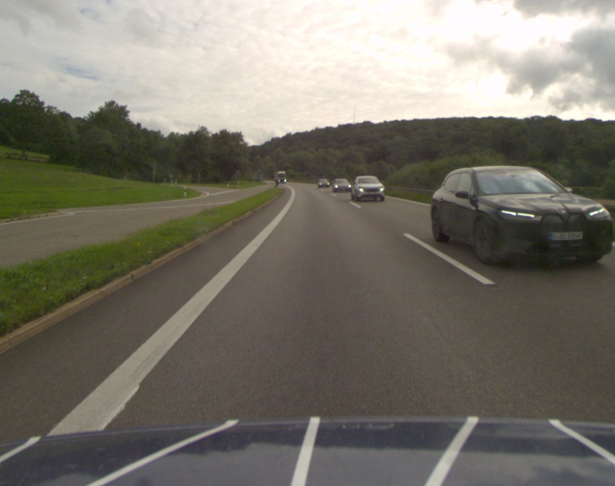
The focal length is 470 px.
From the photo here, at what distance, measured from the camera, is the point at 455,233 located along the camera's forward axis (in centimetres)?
1002

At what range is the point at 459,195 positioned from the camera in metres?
10.9

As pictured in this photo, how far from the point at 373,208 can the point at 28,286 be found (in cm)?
1879

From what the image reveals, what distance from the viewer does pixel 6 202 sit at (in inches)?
1129

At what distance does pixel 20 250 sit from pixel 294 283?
26.1 feet

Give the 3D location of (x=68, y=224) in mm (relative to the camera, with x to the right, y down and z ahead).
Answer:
(-9099, -776, 18083)

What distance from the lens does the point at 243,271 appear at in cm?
891

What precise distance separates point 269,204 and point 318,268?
21.2 m

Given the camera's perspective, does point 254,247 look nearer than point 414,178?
Yes

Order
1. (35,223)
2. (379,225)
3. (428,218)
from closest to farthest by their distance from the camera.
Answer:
(428,218), (379,225), (35,223)

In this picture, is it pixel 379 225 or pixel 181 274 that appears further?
pixel 379 225

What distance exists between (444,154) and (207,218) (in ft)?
67.1

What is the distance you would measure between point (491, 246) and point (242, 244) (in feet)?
20.3

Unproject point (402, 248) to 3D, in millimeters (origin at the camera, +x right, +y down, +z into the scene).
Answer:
(2213, 94, 10828)

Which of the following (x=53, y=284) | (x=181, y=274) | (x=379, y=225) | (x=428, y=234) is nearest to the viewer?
(x=53, y=284)

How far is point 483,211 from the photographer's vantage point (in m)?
9.69

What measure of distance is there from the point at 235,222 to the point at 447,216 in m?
8.98

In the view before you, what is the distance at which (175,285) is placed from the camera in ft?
25.6

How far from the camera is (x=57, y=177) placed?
2254 inches

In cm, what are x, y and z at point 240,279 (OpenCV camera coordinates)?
(-112, 58, 812)

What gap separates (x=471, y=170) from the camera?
29201 mm

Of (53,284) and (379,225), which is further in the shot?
(379,225)

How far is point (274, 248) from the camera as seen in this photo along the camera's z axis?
38.2ft
